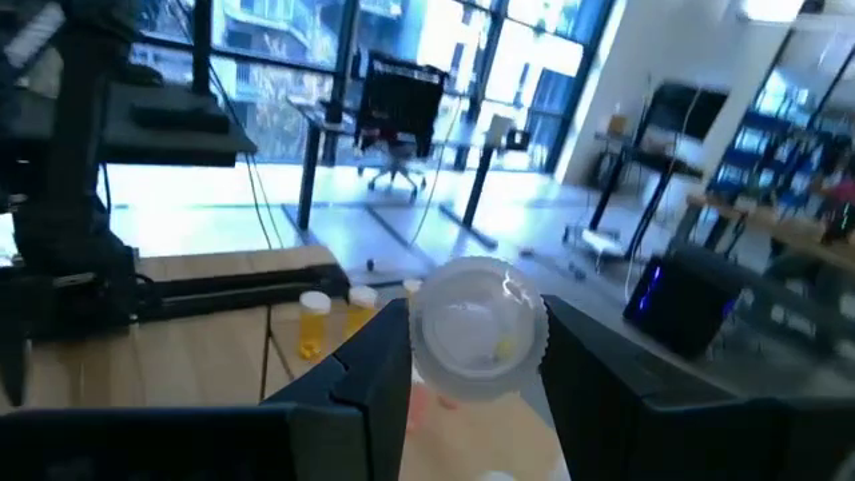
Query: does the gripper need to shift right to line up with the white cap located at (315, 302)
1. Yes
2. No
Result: 2
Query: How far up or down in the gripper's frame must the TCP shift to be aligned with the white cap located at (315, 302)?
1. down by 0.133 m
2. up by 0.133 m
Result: 1
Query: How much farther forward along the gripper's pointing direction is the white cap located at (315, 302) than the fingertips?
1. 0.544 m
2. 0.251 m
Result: 2
